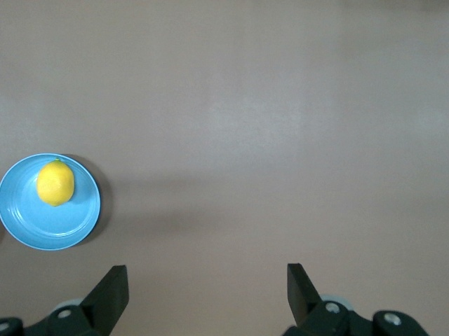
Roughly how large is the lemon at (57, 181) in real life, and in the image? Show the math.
Real span ≈ 7.5 cm
Opposite edges: (40, 198), (70, 169)
Span in the image = √((70 - 40)² + (198 - 169)²) = 42 px
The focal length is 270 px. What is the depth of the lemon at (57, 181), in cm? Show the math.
Distance from the camera = focal length × real span / span in the image = 270 × 7.5 / 42 = 48.2 cm
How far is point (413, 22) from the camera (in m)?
0.585
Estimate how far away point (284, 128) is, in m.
0.586
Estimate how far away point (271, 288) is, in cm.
61.2
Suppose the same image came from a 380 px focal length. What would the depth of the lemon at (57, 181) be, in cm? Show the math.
Distance from the camera = focal length × real span / span in the image = 380 × 7.5 / 42 = 67.9 cm
